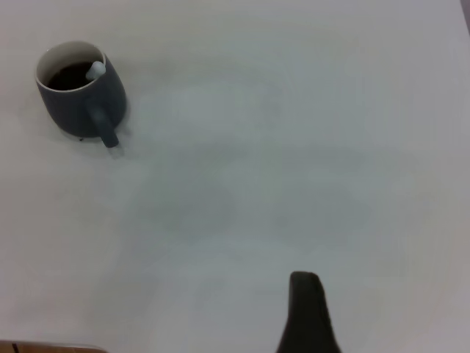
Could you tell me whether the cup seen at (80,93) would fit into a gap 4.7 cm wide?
nope

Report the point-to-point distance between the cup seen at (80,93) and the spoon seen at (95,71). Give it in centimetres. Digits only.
3.2

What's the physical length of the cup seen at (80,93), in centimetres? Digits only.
13.5

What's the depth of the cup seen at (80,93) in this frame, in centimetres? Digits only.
49.6

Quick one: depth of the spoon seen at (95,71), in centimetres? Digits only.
50.8

